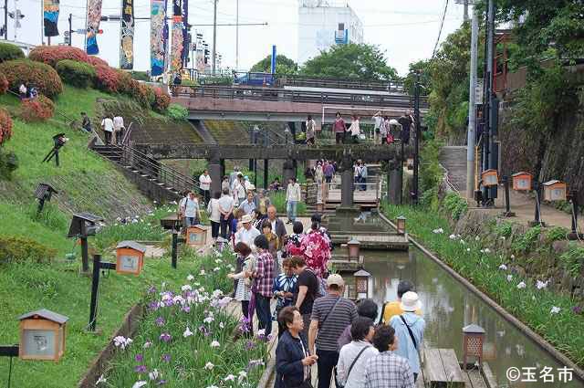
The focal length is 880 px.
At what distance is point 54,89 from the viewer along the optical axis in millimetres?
35125

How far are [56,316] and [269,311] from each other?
13.6 feet

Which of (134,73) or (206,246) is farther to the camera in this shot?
(134,73)

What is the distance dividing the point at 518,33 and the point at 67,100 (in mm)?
20645

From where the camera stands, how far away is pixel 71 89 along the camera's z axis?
38.8 metres

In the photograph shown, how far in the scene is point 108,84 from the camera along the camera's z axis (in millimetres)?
41094

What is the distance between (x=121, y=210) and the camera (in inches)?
1009

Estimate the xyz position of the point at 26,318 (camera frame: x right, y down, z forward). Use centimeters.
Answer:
(-247, 115, 814)

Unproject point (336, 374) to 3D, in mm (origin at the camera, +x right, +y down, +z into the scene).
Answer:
(414, 1689, 8188)

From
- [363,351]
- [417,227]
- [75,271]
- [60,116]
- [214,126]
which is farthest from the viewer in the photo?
[214,126]

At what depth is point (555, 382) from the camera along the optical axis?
11.2m

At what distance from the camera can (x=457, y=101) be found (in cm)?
4184

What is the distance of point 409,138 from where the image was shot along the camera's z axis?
120ft

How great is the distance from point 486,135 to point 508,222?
5.14 m

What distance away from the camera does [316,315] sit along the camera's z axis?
8930mm

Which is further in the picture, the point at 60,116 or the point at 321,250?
the point at 60,116

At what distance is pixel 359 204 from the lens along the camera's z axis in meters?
36.2

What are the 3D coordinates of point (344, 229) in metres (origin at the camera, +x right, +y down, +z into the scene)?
(1.63, 1.10, 27.16)

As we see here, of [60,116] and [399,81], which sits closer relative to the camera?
[60,116]

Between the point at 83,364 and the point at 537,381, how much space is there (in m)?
5.70

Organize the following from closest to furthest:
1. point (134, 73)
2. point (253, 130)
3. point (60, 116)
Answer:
point (60, 116) → point (253, 130) → point (134, 73)

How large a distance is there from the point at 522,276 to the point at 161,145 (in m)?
18.7

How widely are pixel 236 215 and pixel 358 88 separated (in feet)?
140
